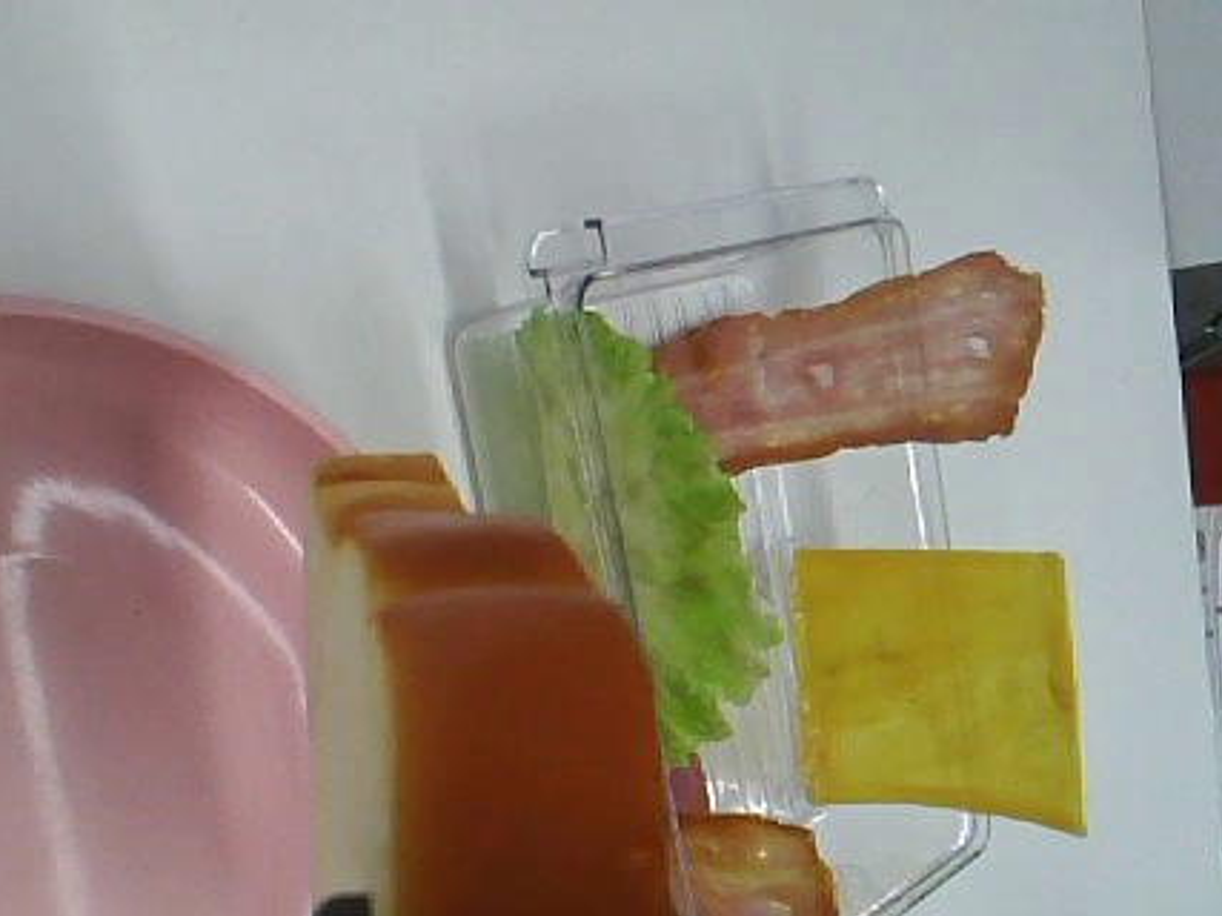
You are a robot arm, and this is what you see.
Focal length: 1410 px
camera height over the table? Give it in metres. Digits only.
0.268
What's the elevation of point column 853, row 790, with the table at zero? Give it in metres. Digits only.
0.016
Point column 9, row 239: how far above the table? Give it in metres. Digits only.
0.000
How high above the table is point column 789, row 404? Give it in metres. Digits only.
0.016
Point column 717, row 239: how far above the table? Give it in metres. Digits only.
0.045
